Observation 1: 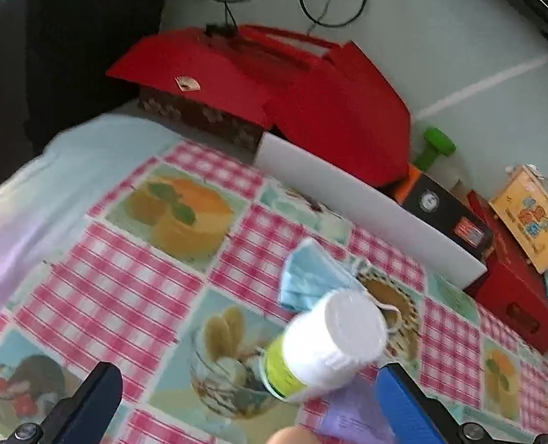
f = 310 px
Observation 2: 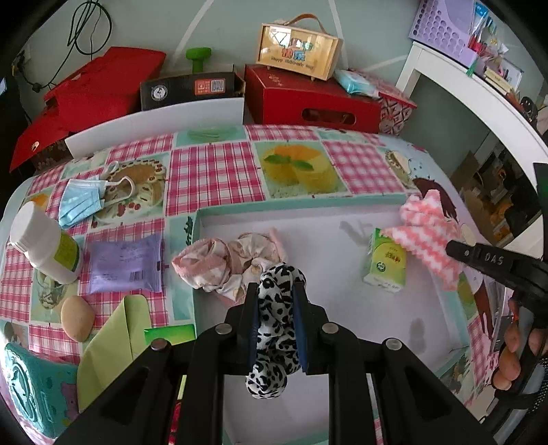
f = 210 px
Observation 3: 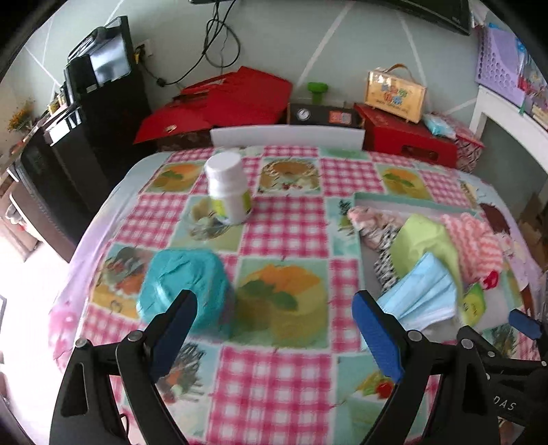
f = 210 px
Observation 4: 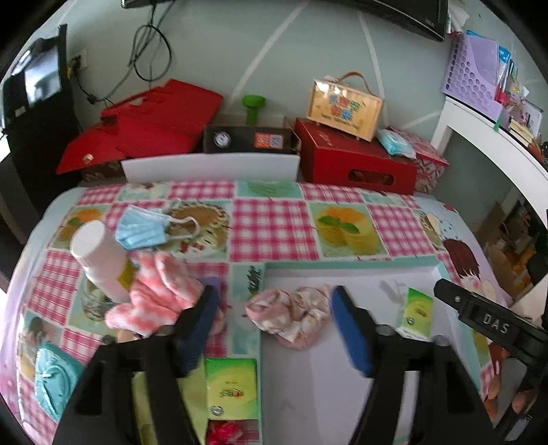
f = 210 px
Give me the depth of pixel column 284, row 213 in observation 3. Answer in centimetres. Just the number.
33.2

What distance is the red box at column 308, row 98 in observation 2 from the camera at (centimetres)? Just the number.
39.0

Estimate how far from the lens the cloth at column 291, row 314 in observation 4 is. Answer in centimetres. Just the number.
20.3

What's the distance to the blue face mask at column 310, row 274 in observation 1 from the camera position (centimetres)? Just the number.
29.7

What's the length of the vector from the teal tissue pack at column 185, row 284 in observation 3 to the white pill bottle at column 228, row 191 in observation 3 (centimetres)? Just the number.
14.7

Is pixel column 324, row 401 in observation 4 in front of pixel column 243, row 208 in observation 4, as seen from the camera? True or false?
true

